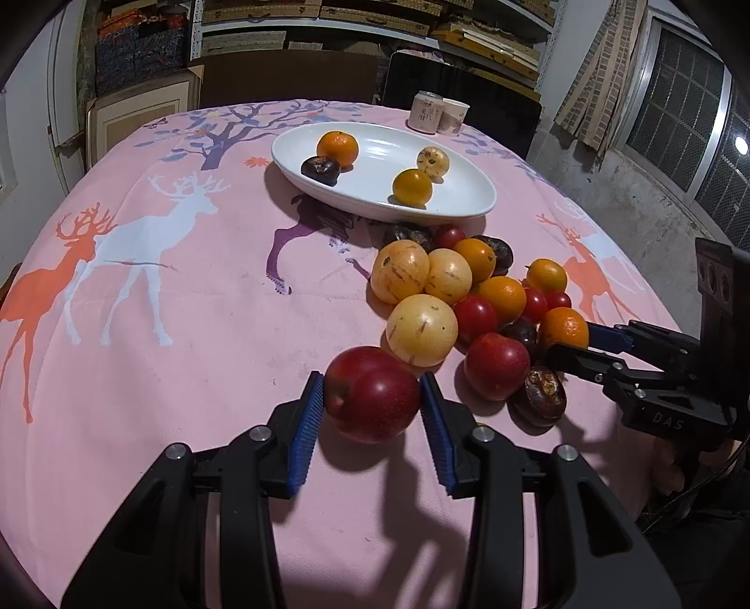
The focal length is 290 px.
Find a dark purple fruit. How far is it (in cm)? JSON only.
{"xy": [324, 170], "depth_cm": 25.1}
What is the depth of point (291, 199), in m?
0.25
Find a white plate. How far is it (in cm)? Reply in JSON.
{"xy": [389, 151], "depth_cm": 36.7}
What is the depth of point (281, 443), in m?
0.07
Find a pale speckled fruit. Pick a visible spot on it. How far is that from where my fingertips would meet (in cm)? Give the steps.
Where the fingertips would meet: pixel (370, 383), depth ≈ 13.1 cm
Pale speckled fruit: pixel (402, 263), depth ≈ 17.0 cm
Forward = object depth - fingertip depth = 17.0 - 13.1 = 3.9 cm
Right of the fingertips ≈ 1.9 cm
Down from the fingertips ≈ -6.2 cm
Distance = √(forward² + right² + down²) = √(3.9² + 1.9² + (-6.2)²) = 7.6 cm
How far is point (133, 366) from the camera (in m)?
0.12
